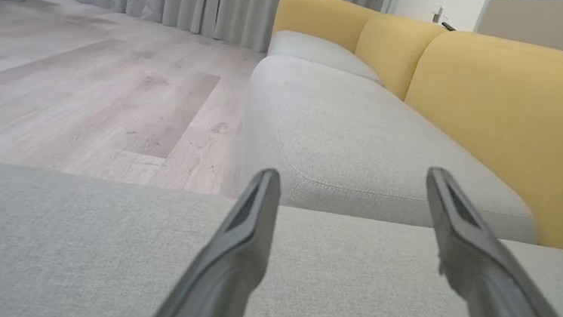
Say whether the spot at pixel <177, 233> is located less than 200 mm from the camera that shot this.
no
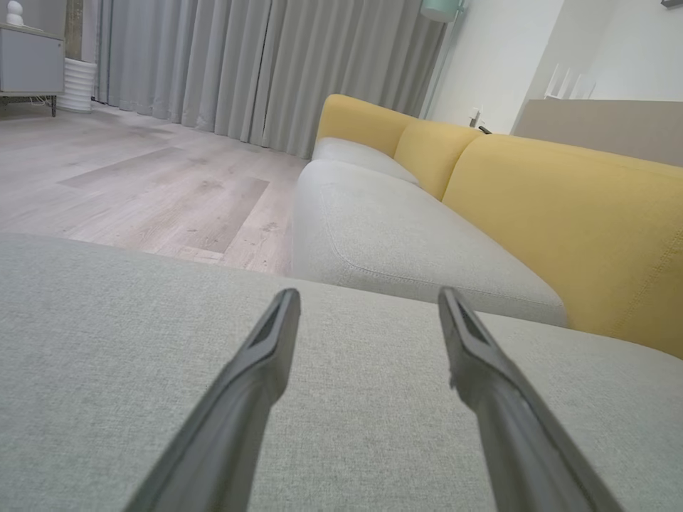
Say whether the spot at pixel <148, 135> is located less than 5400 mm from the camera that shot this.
yes
